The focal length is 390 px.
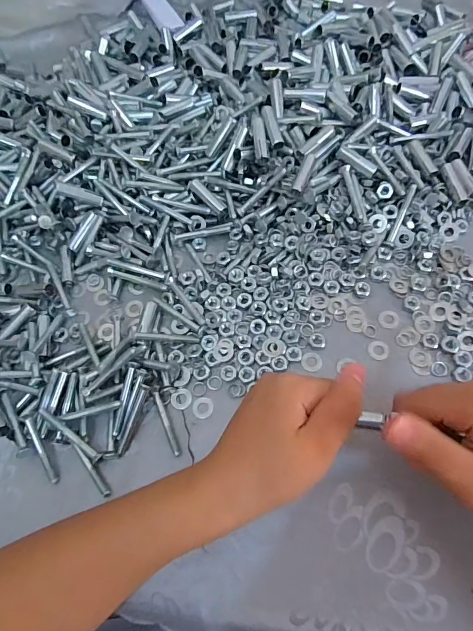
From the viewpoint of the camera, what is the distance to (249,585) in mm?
243

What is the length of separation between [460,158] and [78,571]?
433mm

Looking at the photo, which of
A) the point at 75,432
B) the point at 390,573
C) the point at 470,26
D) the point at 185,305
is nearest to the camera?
the point at 390,573

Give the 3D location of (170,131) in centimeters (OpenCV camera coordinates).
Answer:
(-6.5, -17.9, 40.6)

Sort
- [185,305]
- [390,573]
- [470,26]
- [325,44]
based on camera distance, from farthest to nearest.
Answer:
[470,26] → [325,44] → [185,305] → [390,573]

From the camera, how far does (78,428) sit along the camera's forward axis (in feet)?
0.969

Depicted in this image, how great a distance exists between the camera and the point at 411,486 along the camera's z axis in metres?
0.258

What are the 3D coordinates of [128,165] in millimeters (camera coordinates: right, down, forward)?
(-101, -139, 387)

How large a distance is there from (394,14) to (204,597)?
0.609 meters

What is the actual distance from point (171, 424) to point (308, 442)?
126 mm

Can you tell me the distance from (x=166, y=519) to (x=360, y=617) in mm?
142

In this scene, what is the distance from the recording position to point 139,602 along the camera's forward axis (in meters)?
0.246

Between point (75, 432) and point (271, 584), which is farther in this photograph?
point (75, 432)

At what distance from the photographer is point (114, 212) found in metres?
0.384

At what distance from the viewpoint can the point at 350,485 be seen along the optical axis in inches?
10.36

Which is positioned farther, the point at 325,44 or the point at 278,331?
the point at 325,44

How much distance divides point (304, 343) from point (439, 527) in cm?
15.8

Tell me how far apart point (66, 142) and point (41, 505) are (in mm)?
310

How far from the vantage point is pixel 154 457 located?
284 mm

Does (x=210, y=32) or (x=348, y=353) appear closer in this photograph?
(x=348, y=353)

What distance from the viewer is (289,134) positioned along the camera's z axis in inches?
14.48

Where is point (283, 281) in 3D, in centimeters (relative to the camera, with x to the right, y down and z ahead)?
(4.1, -2.8, 33.7)

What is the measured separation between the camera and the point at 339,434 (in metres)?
0.207
